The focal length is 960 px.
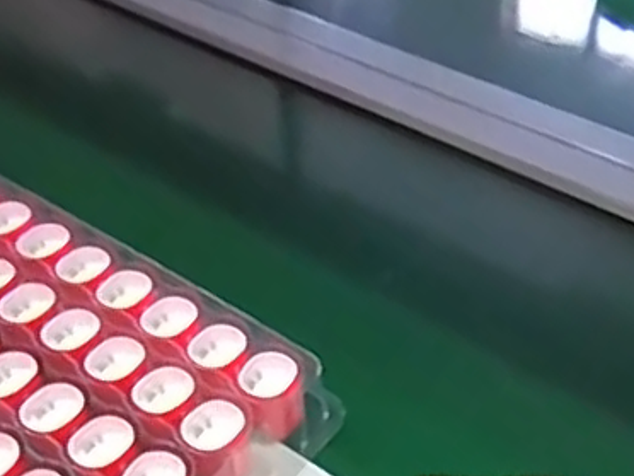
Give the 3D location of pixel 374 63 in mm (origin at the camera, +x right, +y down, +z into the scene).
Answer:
(62, -184, 1023)

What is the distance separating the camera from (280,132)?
4.896 feet

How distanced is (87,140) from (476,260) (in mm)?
742

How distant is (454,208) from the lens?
4.712 feet

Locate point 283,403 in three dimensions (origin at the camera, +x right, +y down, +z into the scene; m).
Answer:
(-0.017, 0.085, 0.490)

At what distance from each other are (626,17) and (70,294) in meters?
0.806

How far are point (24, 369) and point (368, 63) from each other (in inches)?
24.00

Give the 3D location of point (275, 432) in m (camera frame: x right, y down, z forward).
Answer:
(-0.020, 0.097, 0.480)

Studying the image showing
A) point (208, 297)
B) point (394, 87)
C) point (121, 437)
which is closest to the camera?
point (121, 437)

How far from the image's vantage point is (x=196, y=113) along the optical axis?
1575mm

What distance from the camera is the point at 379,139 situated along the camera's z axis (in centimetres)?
142.8

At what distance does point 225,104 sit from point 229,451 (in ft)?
3.732

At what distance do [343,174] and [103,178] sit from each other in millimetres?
505

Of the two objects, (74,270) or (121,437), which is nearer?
(121,437)

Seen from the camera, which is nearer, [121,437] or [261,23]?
[121,437]

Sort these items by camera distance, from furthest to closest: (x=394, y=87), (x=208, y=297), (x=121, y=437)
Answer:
1. (x=394, y=87)
2. (x=208, y=297)
3. (x=121, y=437)

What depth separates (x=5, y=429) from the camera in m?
0.465

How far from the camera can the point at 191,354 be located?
51.8 cm

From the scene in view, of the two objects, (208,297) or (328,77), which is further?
(328,77)

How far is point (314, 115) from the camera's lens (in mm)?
1447

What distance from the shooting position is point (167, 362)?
0.502 meters

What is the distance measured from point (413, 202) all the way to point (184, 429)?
105.2 centimetres

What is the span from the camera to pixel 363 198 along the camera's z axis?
1.549m
